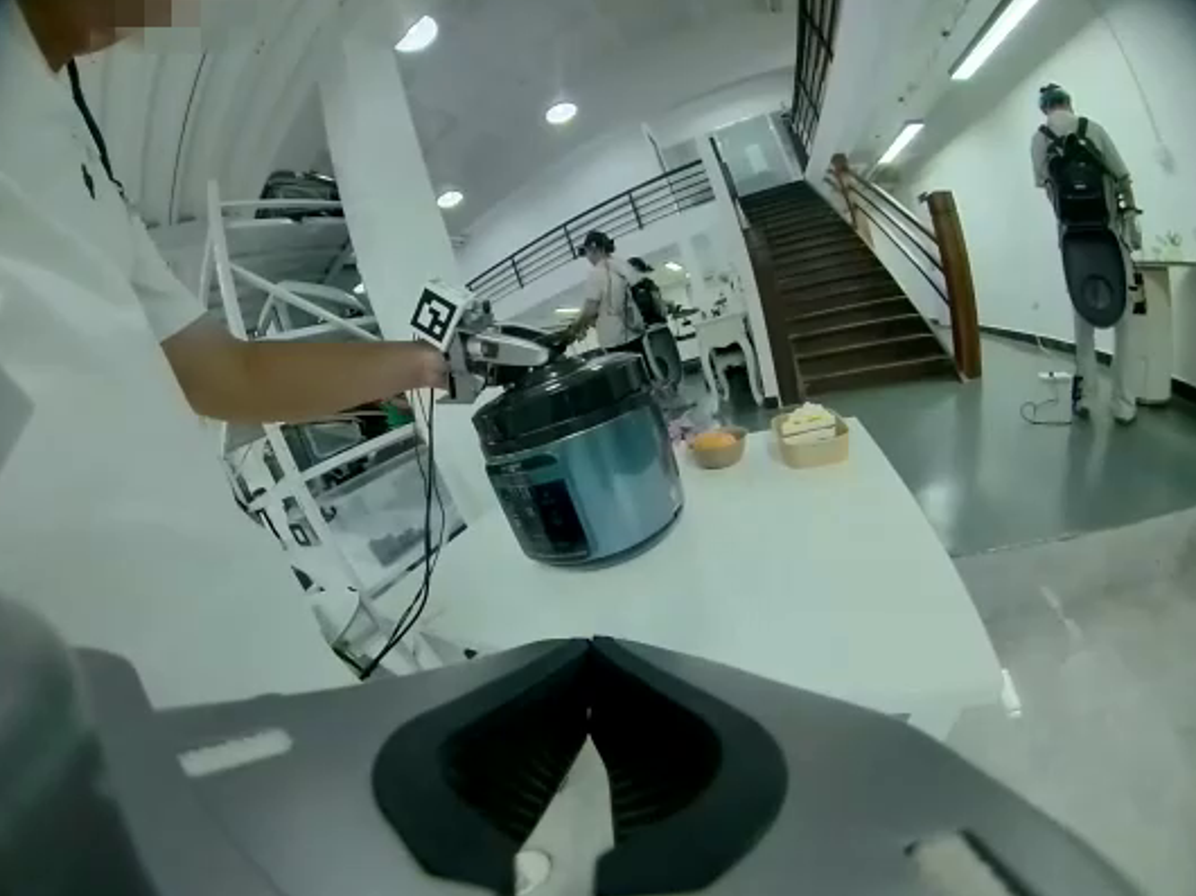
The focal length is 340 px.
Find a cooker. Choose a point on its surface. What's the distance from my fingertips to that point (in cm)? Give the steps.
Where the fingertips would meet: at (577, 637), depth ≈ 10.7 cm
Cooker: at (578, 479), depth ≈ 36.4 cm
Ahead = object depth - fingertip depth = 36.4 - 10.7 = 25.7 cm
Right of the fingertips ≈ -1.4 cm
Down from the fingertips ≈ -5.0 cm
Straight-line distance = √(ahead² + right² + down²) = √(25.7² + (-1.4)² + (-5.0)²) = 26.2 cm
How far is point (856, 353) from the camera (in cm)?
223.0
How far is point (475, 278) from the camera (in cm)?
685.9
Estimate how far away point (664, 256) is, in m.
5.709
